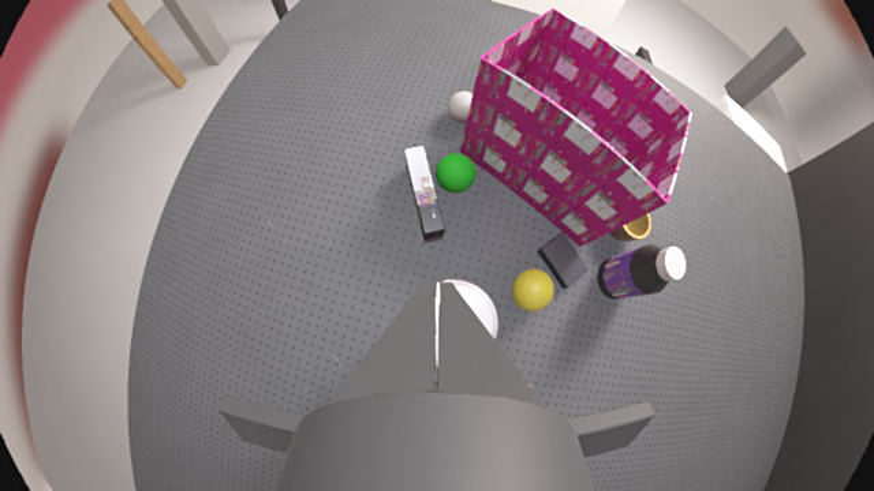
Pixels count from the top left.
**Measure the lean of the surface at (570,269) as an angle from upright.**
approximately 90 degrees

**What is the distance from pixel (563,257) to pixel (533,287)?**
approximately 0.065 meters

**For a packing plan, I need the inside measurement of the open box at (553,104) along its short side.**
approximately 0.135 meters

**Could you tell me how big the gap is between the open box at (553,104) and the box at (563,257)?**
approximately 0.007 meters

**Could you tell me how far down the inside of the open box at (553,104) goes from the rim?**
approximately 0.147 meters

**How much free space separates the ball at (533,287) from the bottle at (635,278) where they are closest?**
approximately 0.072 meters

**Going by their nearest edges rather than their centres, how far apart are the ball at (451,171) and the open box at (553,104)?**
approximately 0.015 meters

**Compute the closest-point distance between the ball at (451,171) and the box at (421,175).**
approximately 0.008 meters

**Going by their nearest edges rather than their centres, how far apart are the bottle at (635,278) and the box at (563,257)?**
approximately 0.021 meters

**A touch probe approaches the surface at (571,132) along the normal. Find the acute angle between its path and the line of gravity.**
approximately 90 degrees

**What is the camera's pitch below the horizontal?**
approximately 77 degrees

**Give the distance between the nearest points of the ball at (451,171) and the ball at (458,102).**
approximately 0.054 meters

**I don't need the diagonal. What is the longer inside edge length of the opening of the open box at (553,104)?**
approximately 0.177 meters

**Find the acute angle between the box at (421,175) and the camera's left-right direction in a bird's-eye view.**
approximately 76 degrees

